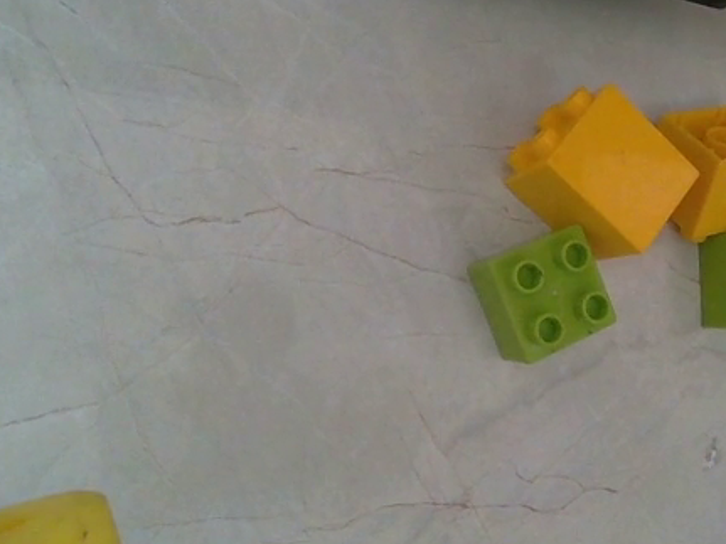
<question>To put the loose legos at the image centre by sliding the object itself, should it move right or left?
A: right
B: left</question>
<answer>B</answer>
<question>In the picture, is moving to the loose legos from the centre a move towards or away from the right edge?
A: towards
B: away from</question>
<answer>A</answer>
